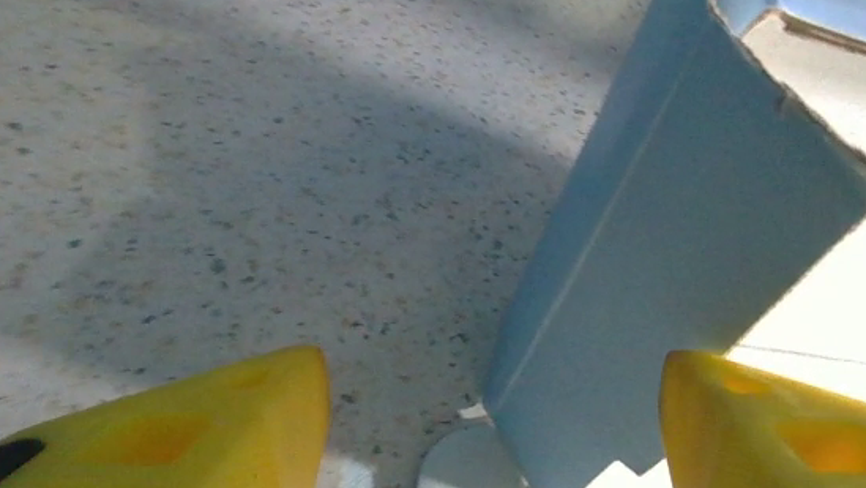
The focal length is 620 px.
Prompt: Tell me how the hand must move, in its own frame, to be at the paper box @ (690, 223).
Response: The fingertips will meet the paper box @ (690, 223) after a gripper-frame move of 2.8 cm right, 2.5 cm up and 0.6 cm forward.

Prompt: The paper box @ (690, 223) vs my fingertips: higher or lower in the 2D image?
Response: The paper box @ (690, 223) is higher in the 2D image.

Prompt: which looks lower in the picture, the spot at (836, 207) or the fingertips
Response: In the picture, the fingertips appear lower than the spot at (836, 207).

